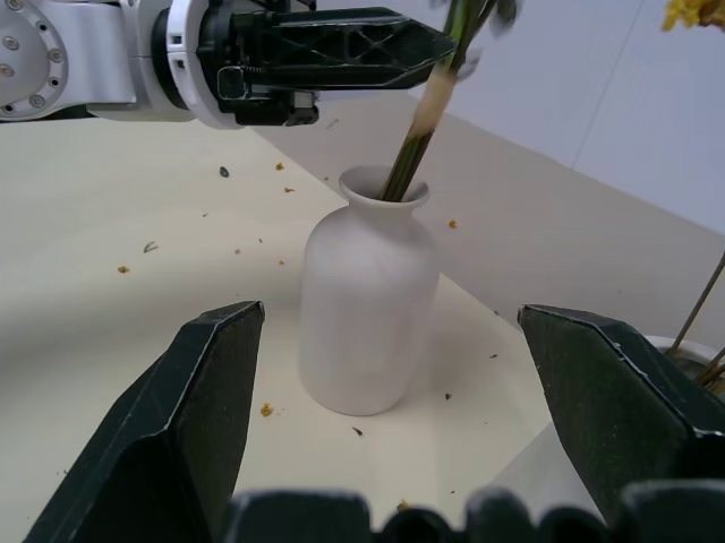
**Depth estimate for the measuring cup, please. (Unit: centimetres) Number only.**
Can't see any measuring cup

